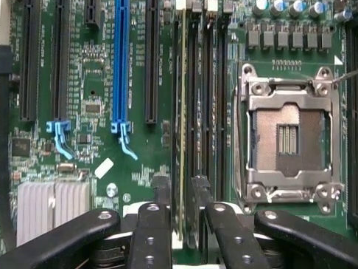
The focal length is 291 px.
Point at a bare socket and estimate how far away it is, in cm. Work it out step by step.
Pixel: (288, 137)
Opposite edges: (288, 201), (292, 80)
Apparent span = √((292 − 288)² + (201 − 80)²) = 121 px
Real span ≈ 8.3 cm
Depth = focal length × real span / apparent span = 291 × 8.3 / 121 = 20.0 cm
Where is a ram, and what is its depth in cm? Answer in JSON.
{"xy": [182, 121], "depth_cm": 19.6}
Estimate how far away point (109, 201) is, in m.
0.195
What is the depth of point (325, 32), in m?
0.207
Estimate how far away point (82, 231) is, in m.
0.089
